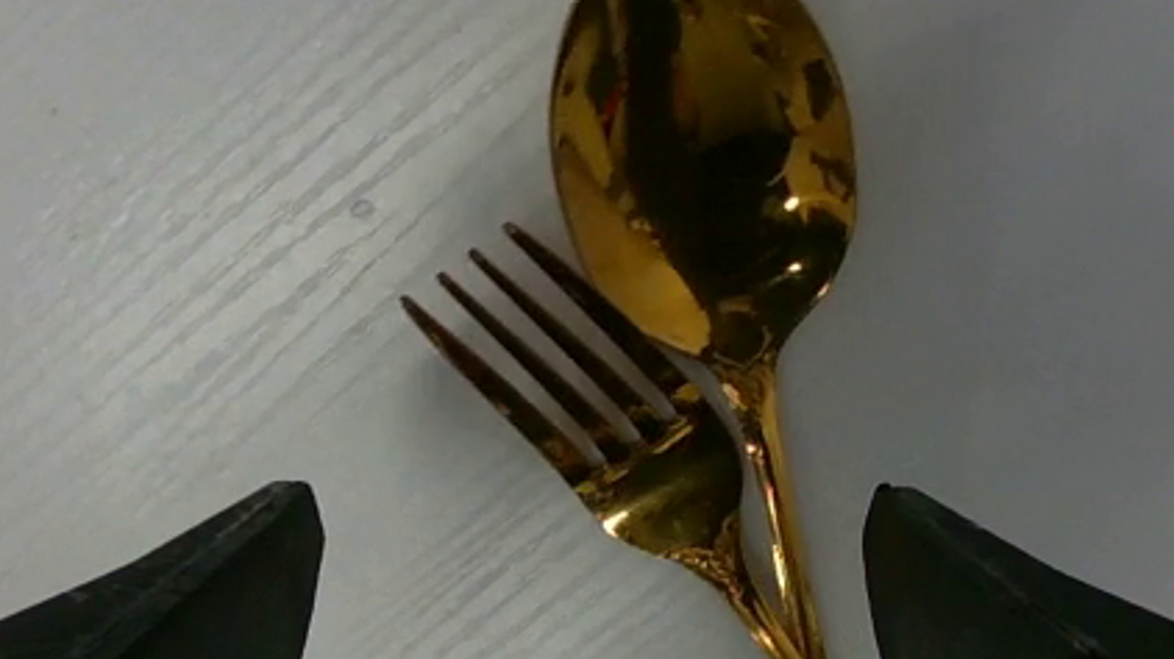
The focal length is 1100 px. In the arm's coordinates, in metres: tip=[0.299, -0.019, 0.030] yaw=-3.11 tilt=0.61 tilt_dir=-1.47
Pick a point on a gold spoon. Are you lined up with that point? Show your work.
Gold spoon: at (699, 137)
Spot straight below the gripper: (597, 440)
Offset right in the picture ~ 0.016 m
Offset up in the picture ~ 0.050 m
Picture right, in the arm's axes = (cos(yaw), sin(yaw)) = (cos(-3.11), sin(-3.11)) = (-1.000, -0.032)
Picture up, in the arm's axes = (-sin(yaw), cos(yaw)) = (0.032, -1.000)
Move = offset right * picture right + offset up * picture up = 0.016 * (-1.000, -0.032) + 0.050 * (0.032, -1.000) = (-0.014, -0.051) m
Goal = tip + move = (0.299, -0.019) + (-0.014, -0.051) = (0.285, -0.070) m
Distance to move = sqrt((-0.014)**2 + (-0.051)**2) = 0.053 m
Lined up (within 0.02 m)? 0.053 >= 0.02, so no
